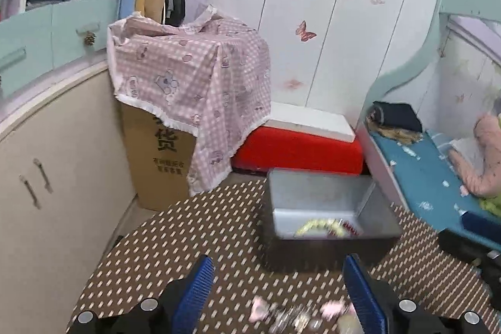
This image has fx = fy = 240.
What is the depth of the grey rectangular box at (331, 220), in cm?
28.2
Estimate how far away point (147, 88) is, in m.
0.69
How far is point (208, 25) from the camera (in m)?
1.02
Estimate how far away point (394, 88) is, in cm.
135.5
